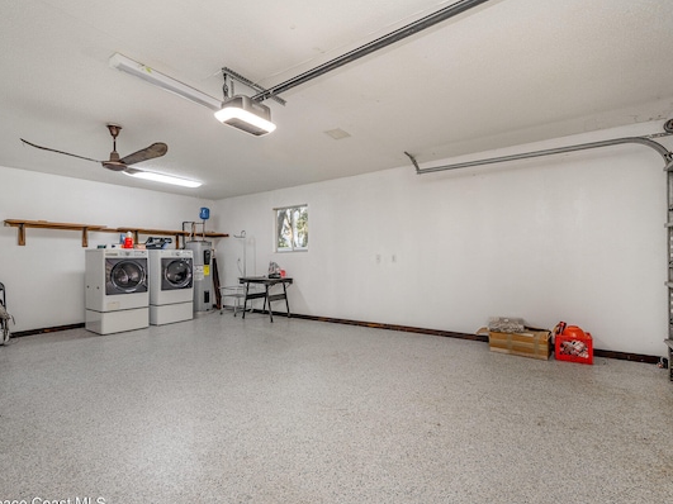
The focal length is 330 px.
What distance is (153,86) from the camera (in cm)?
288

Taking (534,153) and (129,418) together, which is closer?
(129,418)

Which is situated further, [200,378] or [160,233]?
[160,233]

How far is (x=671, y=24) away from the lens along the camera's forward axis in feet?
7.08

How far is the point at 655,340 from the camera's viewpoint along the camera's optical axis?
362cm

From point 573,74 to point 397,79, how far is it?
1467 mm

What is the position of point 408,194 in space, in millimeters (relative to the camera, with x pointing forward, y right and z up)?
(5391, 1190, 946)

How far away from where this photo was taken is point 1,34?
2215mm

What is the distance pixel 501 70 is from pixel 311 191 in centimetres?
437

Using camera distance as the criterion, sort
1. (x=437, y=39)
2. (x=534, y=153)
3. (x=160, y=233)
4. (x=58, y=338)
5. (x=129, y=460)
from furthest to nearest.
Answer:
(x=160, y=233), (x=58, y=338), (x=534, y=153), (x=437, y=39), (x=129, y=460)

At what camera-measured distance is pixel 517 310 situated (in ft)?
14.5

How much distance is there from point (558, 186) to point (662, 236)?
1.17 m

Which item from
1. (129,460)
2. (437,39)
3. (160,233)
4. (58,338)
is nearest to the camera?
(129,460)

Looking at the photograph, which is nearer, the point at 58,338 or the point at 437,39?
the point at 437,39

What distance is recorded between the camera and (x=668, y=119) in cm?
356

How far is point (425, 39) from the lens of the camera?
230cm

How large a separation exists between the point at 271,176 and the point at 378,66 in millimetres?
3758

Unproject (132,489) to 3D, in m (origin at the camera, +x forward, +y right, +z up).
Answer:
(1.68, -1.06, -1.24)

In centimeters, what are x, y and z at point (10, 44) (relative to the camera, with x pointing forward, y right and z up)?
(232, -228, 145)

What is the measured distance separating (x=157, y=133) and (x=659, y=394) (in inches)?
224

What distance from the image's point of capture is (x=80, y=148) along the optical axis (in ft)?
14.6

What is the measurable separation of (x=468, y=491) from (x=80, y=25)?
3.59m

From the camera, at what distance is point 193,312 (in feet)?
22.7
